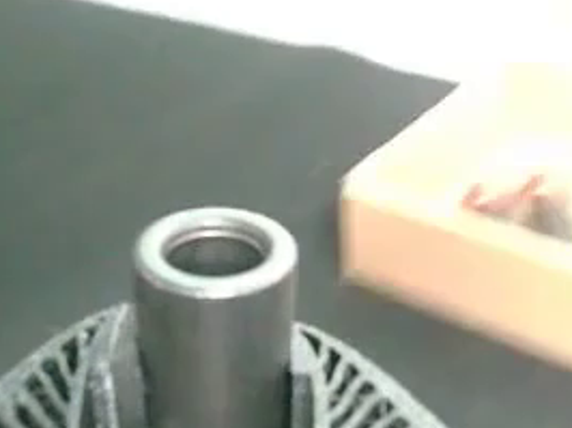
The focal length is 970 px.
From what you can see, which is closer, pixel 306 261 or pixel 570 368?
pixel 570 368

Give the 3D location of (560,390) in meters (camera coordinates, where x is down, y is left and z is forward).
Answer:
(0.056, -0.088, 0.314)

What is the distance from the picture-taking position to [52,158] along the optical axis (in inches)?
17.54

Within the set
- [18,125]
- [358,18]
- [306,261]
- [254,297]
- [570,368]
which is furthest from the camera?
[358,18]

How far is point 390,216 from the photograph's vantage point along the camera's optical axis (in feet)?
1.083

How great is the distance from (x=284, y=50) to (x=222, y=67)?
1.68 inches

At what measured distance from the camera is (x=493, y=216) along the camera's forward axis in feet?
1.295

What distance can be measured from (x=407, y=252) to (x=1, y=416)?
23.8 cm

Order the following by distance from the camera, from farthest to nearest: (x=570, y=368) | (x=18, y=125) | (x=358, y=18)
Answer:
(x=358, y=18), (x=18, y=125), (x=570, y=368)

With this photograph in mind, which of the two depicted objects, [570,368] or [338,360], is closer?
[338,360]

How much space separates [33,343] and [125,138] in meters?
0.153

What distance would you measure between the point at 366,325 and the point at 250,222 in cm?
21.8

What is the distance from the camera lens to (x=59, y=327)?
340mm

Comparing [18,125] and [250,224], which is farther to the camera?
[18,125]

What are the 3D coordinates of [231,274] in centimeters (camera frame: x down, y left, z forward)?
(0.8, 0.7, 13.2)

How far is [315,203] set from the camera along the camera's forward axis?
0.413 meters

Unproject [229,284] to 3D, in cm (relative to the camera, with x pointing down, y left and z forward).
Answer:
(0.8, 0.7, 11.5)

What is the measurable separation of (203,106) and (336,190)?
10.6 cm

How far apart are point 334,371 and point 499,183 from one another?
311 millimetres

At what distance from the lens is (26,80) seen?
1.711ft

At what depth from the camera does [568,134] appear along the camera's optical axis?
44.0cm

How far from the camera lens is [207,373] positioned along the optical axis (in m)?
0.118

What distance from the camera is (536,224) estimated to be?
39.3 centimetres
